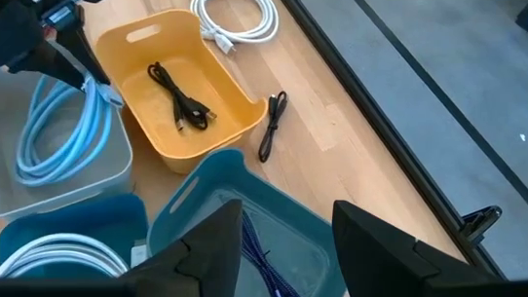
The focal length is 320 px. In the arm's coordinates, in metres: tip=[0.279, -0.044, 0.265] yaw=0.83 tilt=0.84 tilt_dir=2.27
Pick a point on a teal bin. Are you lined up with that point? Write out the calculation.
Teal bin: at (295, 234)
Where the gripper would land if lowered vertically: (231, 287)
Gap right in the image ~ 0.076 m
Gap up in the image ~ 0.063 m
Image right, in the arm's axes = (cos(yaw), sin(yaw)) = (cos(0.83), sin(0.83)) = (0.675, 0.738)
Image up, in the arm's axes = (-sin(yaw), cos(yaw)) = (-0.738, 0.675)
Move = gap right * image right + gap up * image up = 0.076 * (0.675, 0.738) + 0.063 * (-0.738, 0.675) = (0.005, 0.099) m
Target = tip + move = (0.279, -0.044) + (0.005, 0.099) = (0.284, 0.055) m
Length of the move = sqrt(0.005**2 + 0.099**2) = 0.099 m
Lined up (within 0.02 m)? 0.099 >= 0.02, so no
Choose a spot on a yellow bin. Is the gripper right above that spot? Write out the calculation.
Yellow bin: at (161, 38)
Where the gripper would land if lowered vertically: (231, 287)
Gap right in the image ~ -0.118 m
Gap up in the image ~ 0.317 m
Image right, in the arm's axes = (cos(yaw), sin(yaw)) = (cos(0.83), sin(0.83)) = (0.675, 0.738)
Image up, in the arm's axes = (-sin(yaw), cos(yaw)) = (-0.738, 0.675)
Move = gap right * image right + gap up * image up = -0.118 * (0.675, 0.738) + 0.317 * (-0.738, 0.675) = (-0.314, 0.127) m
Target = tip + move = (0.279, -0.044) + (-0.314, 0.127) = (-0.035, 0.083) m
Length of the move = sqrt((-0.314)**2 + 0.127**2) = 0.339 m
Lined up (within 0.02 m)? 0.339 >= 0.02, so no
